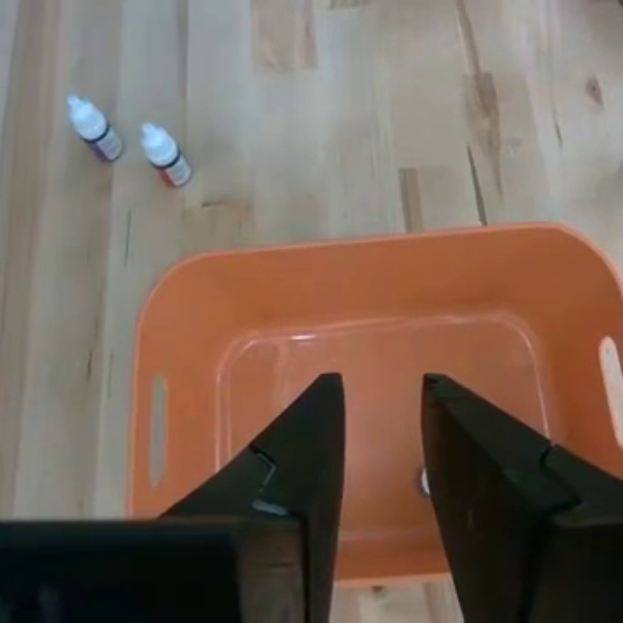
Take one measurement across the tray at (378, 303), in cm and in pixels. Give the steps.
Actual size ~ 14.4 cm
Edges: (375, 237), (408, 580)
Size in pixels = sqrt((408 - 375)**2 + (580 - 237)**2) = 345 px
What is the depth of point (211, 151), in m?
0.35
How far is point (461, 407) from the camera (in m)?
0.09
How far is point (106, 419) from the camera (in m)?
0.31
